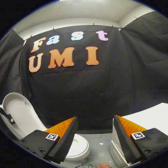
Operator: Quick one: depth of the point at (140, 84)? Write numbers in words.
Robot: Eighty-eight centimetres.
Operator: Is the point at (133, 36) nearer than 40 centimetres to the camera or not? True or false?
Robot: False.
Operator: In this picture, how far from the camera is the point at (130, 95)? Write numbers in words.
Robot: Ninety-four centimetres.
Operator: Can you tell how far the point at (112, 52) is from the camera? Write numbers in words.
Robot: One hundred centimetres.
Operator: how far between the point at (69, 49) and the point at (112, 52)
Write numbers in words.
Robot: Sixty-six centimetres.
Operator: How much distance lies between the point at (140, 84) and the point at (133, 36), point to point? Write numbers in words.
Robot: One hundred centimetres.
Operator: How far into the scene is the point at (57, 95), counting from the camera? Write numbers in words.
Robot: One hundred three centimetres.
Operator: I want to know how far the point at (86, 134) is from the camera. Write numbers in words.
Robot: Ninety-six centimetres.
